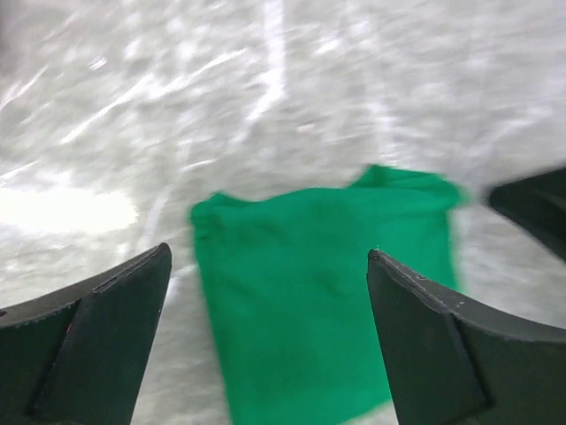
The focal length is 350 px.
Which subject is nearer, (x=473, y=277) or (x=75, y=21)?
(x=75, y=21)

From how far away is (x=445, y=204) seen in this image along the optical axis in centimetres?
36.5

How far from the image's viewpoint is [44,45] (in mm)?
251

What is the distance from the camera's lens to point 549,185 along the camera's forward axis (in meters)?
0.199

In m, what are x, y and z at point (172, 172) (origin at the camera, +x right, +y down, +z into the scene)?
(-0.087, -0.034, 0.275)

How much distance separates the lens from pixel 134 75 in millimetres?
272

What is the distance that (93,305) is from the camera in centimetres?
9.0

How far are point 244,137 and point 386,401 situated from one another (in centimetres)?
27.6

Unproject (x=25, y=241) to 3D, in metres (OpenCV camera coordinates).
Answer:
(-0.175, 0.018, 0.234)

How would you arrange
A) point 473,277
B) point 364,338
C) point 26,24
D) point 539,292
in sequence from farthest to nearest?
point 539,292 > point 473,277 > point 364,338 > point 26,24

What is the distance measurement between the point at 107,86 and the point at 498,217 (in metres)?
0.432

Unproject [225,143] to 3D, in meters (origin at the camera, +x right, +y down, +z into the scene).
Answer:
(-0.048, -0.060, 0.294)

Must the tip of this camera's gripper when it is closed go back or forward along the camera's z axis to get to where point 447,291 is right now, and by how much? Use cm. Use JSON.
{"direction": "back", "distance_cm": 5.3}

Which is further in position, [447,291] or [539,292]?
[539,292]

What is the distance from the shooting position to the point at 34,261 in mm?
234

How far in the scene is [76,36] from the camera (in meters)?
0.259

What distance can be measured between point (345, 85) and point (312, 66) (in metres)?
0.039

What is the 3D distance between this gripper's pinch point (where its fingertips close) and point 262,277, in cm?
14.5

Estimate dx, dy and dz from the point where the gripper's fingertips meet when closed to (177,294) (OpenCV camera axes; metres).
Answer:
(-0.075, 0.044, 0.117)

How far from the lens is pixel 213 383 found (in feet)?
0.883

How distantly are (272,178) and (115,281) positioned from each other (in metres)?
0.214

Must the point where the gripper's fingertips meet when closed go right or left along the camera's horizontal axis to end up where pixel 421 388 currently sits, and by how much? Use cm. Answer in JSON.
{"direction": "right", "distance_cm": 4.3}

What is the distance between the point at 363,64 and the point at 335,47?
3.4 cm

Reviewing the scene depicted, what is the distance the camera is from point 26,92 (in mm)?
243

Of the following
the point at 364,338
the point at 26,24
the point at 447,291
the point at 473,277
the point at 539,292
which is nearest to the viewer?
the point at 447,291

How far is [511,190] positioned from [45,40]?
34.0 cm

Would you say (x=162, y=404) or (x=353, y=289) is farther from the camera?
(x=353, y=289)
